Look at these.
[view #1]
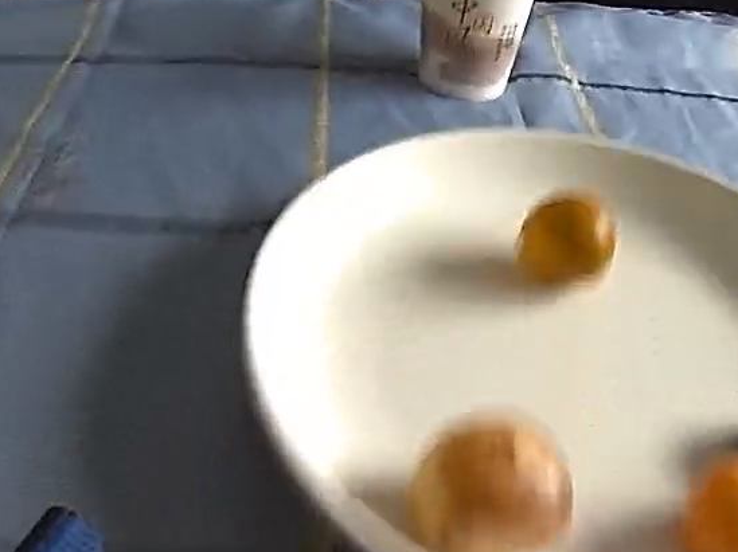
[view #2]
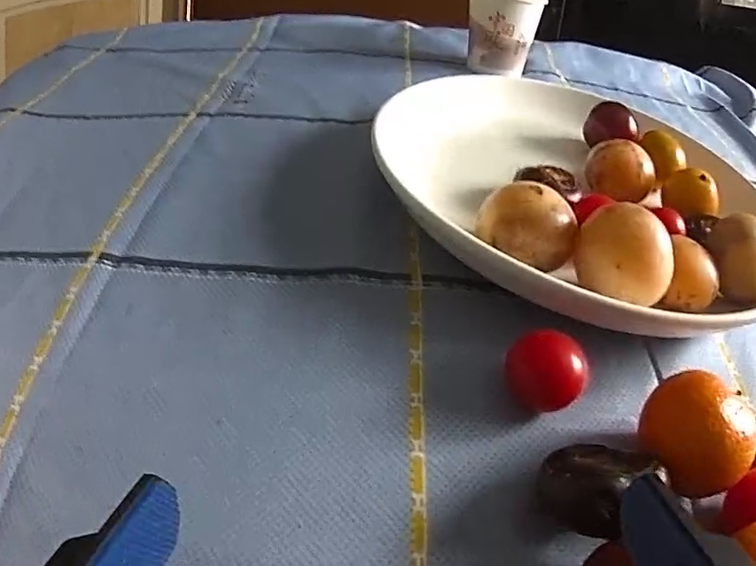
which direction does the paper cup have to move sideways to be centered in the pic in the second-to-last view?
left
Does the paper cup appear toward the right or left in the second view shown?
right
